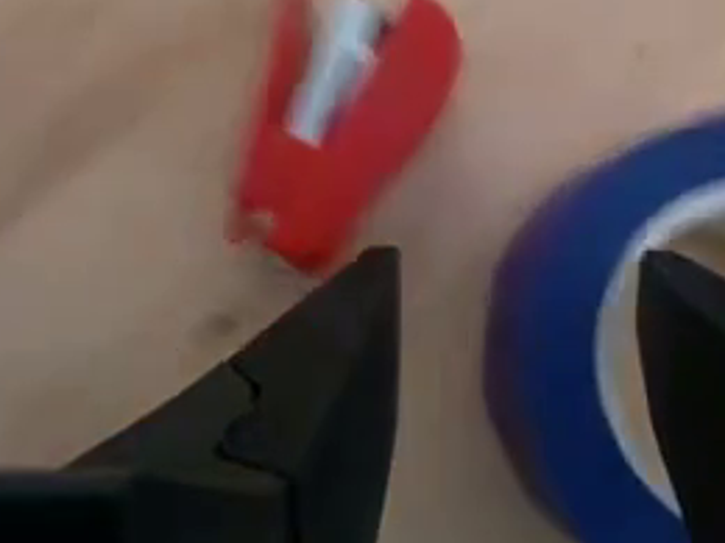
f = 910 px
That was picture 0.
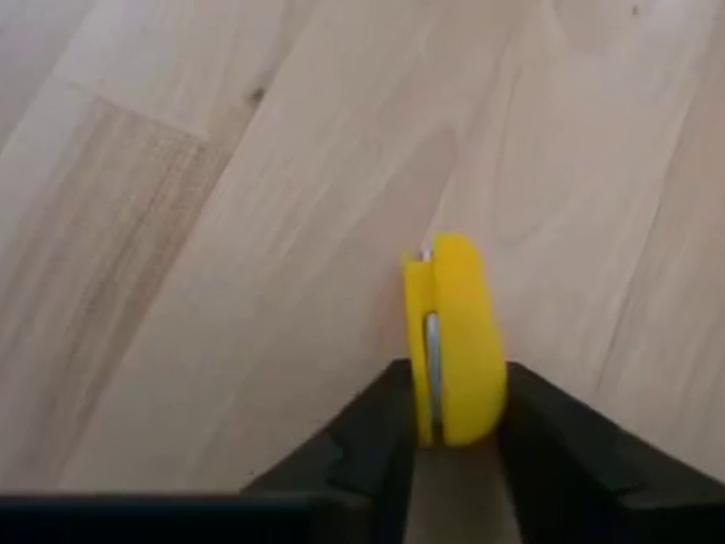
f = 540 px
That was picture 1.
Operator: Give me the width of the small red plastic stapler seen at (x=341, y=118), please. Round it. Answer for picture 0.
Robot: 2 cm.
